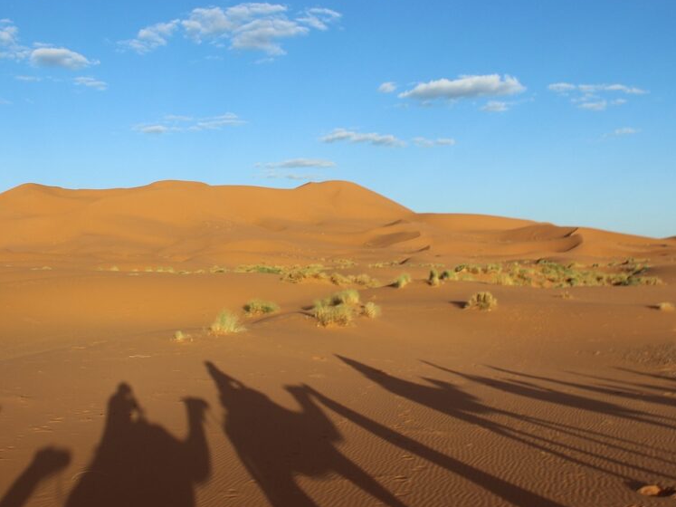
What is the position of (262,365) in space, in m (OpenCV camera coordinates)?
(-1.32, 1.96, 10.82)

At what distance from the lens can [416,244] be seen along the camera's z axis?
7036 cm

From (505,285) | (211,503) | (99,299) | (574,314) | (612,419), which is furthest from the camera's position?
(505,285)

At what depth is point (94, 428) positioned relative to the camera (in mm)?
6736

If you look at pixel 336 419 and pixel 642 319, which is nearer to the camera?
pixel 336 419

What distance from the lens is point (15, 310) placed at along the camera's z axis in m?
18.8

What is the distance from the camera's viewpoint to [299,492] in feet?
16.6

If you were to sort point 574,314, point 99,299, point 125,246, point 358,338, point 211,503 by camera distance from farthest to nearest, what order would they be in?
1. point 125,246
2. point 99,299
3. point 574,314
4. point 358,338
5. point 211,503

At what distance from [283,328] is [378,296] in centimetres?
773

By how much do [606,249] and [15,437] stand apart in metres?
65.1

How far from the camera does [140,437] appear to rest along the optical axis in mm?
6477

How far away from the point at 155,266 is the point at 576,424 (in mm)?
36806

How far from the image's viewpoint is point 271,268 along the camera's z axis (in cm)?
3792

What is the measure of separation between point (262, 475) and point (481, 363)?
7.95 metres

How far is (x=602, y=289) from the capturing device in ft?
80.6

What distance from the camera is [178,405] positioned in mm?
7892

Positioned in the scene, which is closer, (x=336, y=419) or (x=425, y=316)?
(x=336, y=419)

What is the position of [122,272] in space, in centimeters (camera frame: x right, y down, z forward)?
(-954, 87, 2694)

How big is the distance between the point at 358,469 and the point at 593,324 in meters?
12.4

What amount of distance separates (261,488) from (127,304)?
17.1 metres

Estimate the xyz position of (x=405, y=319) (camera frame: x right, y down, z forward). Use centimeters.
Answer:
(193, 188, 1786)

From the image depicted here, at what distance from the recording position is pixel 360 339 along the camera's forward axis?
1442cm

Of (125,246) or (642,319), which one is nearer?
(642,319)
